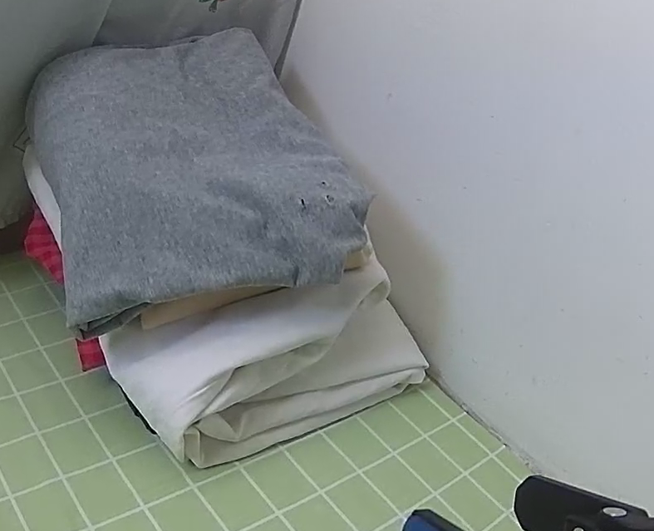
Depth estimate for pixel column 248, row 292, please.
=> 42.6 centimetres
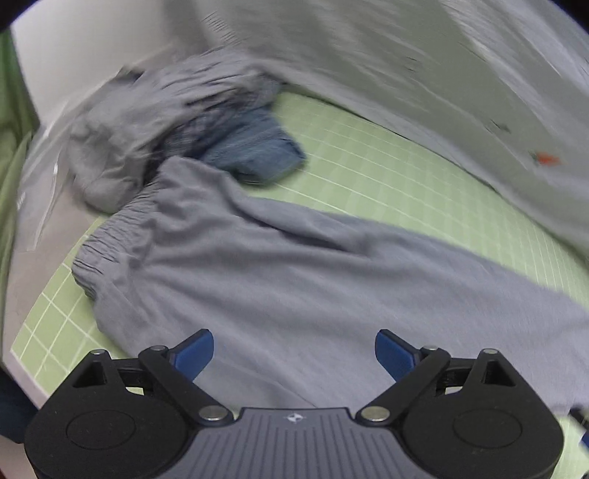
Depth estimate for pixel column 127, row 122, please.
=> 26.1 centimetres
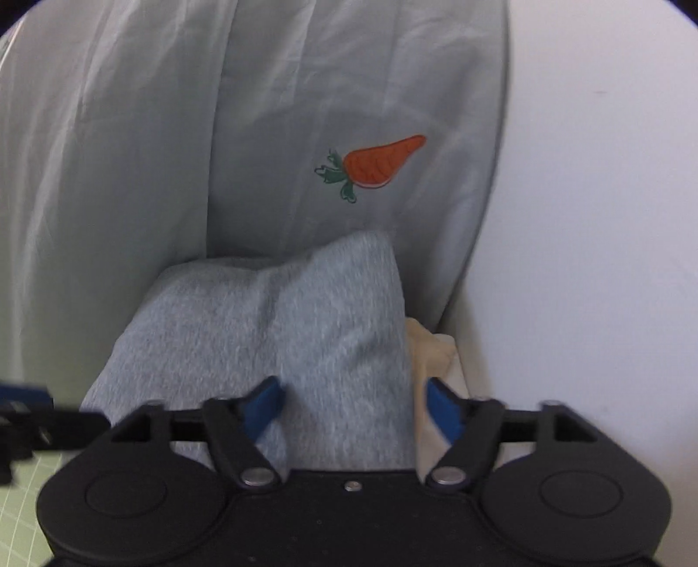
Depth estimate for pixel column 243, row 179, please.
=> 15.1 centimetres
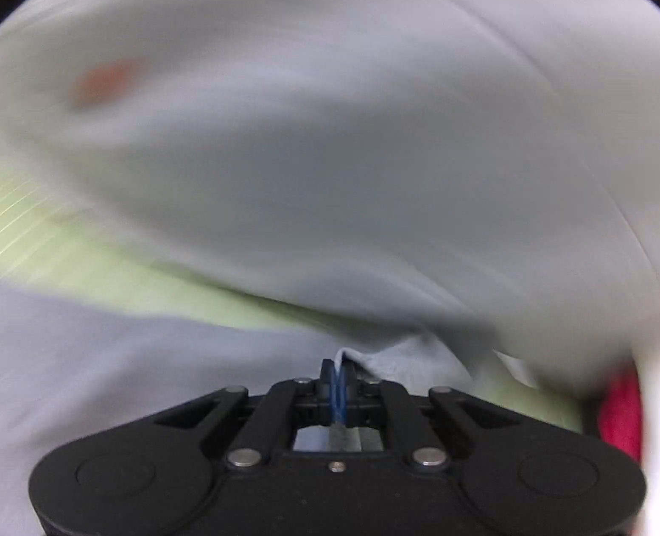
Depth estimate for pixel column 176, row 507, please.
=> 3.6 centimetres
